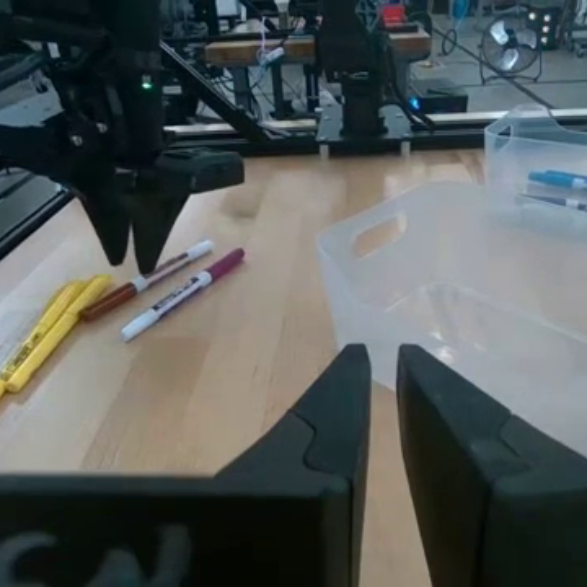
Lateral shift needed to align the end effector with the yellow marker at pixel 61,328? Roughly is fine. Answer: Left: 8 in
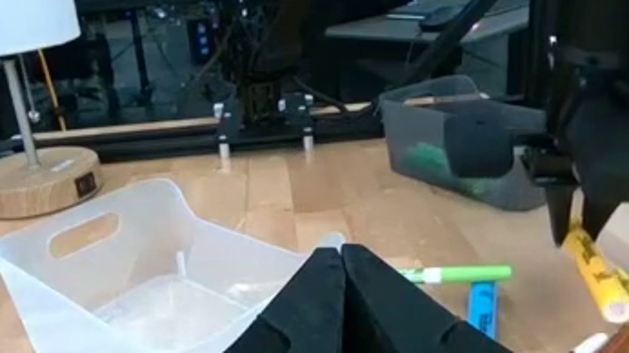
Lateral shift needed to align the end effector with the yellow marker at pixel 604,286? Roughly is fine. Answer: Right: 8 in
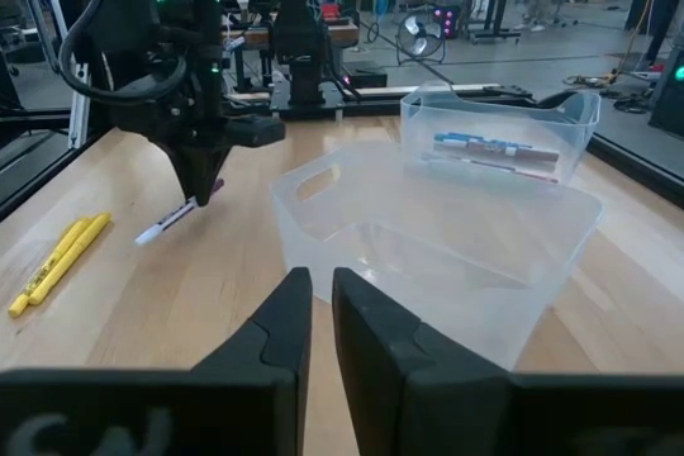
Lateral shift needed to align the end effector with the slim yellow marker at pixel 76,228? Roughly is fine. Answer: Left: 9 in
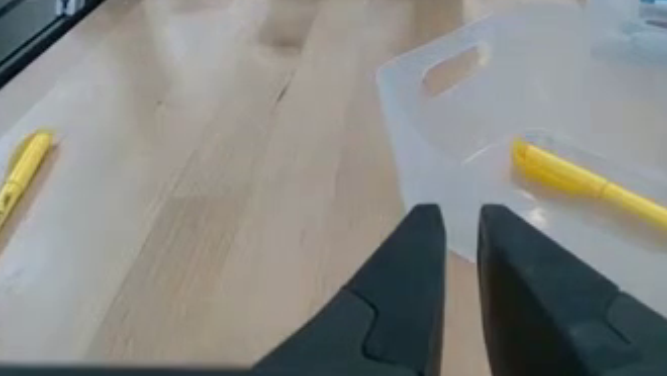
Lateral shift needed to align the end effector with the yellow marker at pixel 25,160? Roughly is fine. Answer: Left: 9 in
